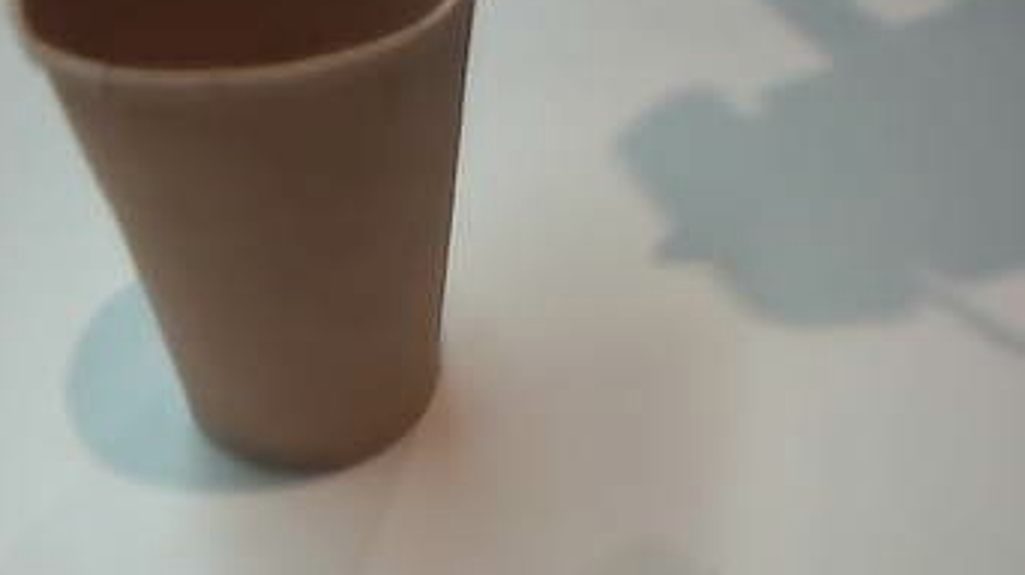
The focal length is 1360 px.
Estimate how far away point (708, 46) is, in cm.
35.7
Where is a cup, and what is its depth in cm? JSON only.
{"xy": [250, 13], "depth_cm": 25.7}
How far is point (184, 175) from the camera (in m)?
0.21
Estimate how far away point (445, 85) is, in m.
0.21
